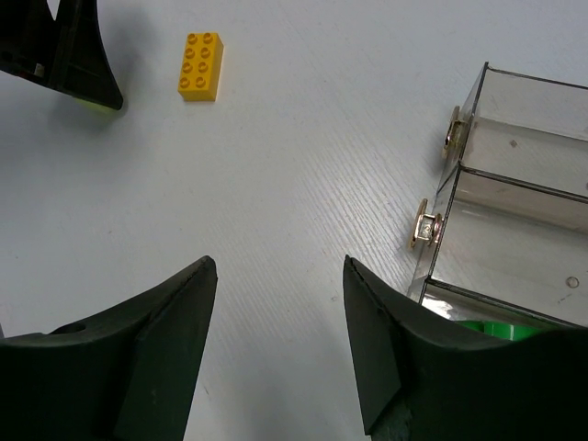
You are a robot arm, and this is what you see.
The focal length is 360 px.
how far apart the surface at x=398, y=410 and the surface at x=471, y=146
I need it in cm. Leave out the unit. 28.1
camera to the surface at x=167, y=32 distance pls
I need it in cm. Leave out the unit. 38.3
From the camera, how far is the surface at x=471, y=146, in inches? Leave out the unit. 11.9
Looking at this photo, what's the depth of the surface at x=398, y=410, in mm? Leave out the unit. 75
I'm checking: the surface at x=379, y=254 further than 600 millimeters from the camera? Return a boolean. False
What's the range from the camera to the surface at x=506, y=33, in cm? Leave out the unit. 31.9
